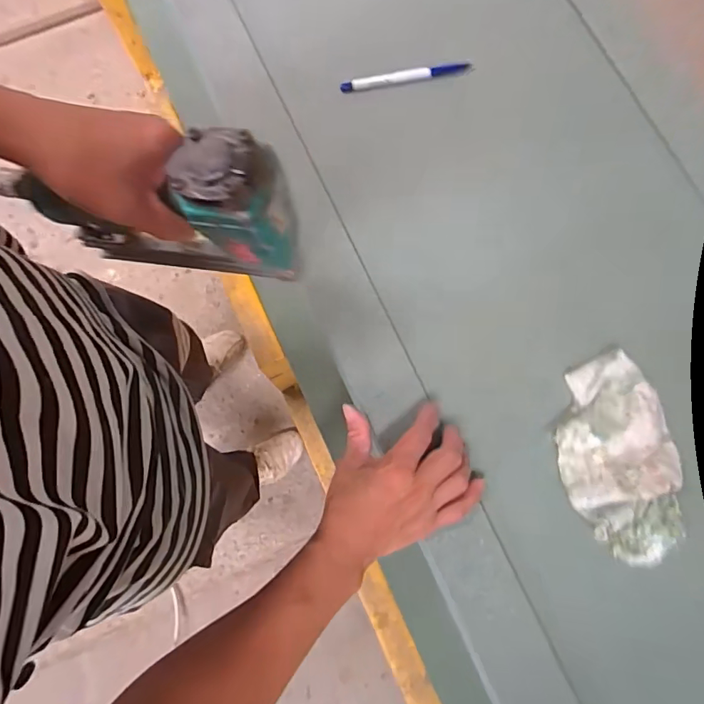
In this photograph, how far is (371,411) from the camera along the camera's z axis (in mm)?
454

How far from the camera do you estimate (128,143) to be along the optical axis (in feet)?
1.014

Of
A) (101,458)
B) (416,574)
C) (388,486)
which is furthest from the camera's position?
(416,574)

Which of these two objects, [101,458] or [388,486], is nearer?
[101,458]

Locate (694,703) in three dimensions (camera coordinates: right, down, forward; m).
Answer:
(0.346, 0.355, 0.482)

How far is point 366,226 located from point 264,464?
66.2 cm

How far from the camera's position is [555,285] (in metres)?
0.690

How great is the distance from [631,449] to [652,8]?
1.853 metres

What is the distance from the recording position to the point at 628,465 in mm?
409

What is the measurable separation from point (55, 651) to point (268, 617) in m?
1.066

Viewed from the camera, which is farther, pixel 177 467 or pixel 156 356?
pixel 156 356

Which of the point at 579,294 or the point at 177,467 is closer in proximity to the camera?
the point at 177,467

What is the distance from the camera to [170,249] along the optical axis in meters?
0.440

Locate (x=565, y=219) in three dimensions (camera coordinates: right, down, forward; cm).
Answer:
(28.7, -17.8, 65.4)

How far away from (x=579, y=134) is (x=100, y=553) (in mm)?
655

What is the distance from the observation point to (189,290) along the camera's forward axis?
1.281 m

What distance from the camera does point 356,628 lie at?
1111mm

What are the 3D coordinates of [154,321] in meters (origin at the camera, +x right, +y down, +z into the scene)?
(-0.249, -0.038, 0.608)

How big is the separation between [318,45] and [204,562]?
1.135 metres

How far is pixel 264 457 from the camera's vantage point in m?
1.145

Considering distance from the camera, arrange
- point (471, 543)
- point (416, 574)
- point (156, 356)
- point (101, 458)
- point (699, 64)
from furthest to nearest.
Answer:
point (699, 64), point (416, 574), point (156, 356), point (471, 543), point (101, 458)

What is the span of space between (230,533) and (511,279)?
885 millimetres

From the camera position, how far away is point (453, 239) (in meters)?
0.711
